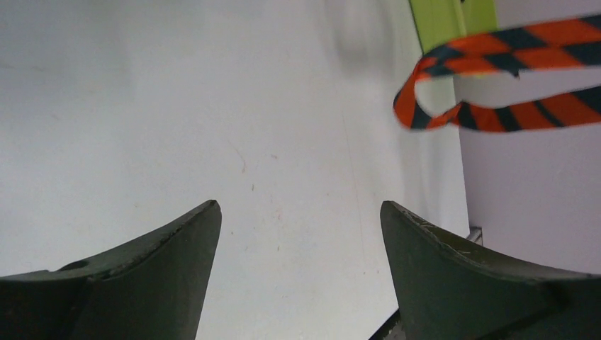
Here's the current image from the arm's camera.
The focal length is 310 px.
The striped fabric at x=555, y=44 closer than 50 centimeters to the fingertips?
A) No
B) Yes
B
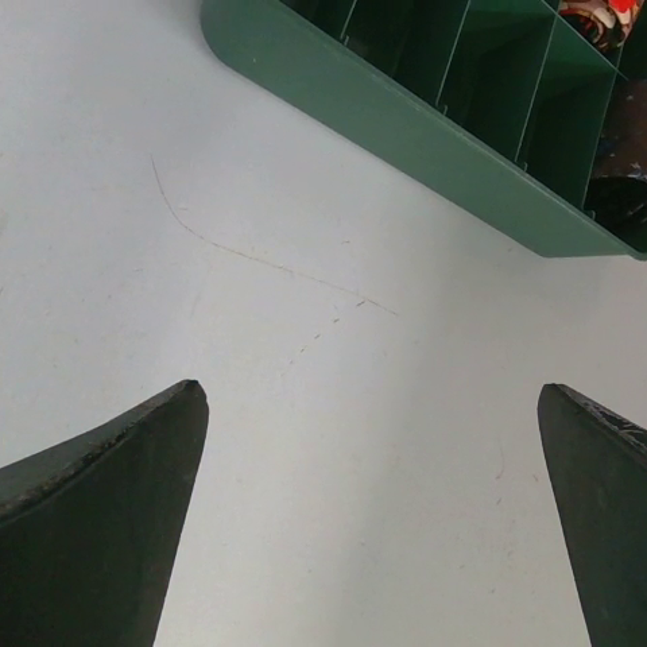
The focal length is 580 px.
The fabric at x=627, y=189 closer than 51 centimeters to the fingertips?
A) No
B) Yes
B
